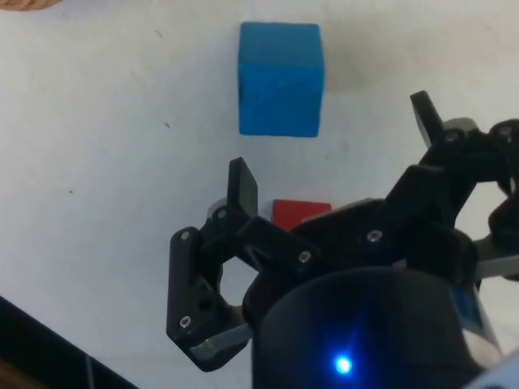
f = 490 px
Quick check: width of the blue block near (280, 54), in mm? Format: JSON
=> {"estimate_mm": 47}
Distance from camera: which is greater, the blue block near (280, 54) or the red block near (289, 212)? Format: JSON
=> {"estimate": "red block"}
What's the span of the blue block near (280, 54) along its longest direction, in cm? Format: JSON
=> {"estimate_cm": 6.8}
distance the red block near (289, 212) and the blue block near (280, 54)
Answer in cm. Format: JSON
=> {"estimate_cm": 15.6}
